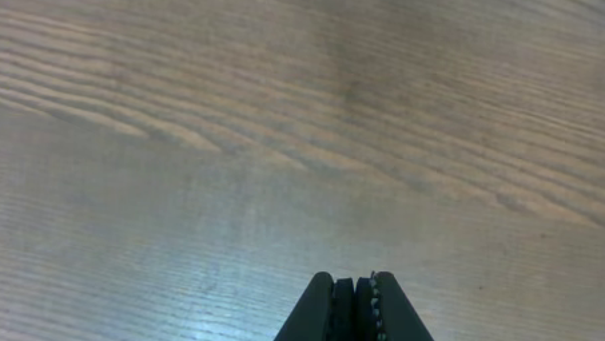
Can you tell how far the surface at (257,133) is from the camera, in mm? Format: JSON
Answer:
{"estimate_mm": 372}
Give me the range from the camera to the surface at (43,62). (in mm) Format: JSON
Answer:
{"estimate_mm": 377}
How far is the surface at (213,122) from me, looking through this camera, in mm? Format: JSON
Answer:
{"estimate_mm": 373}
What is the Euclidean distance between the surface at (213,122) and the surface at (257,133), in mm? Format: JSON
Answer:
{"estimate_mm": 38}
Let me know the depth of the surface at (60,302). (in mm) Format: JSON
Answer:
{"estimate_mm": 362}
Checking: how far is the surface at (76,138) from my camera right now, in mm? Format: JSON
Answer:
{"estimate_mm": 372}
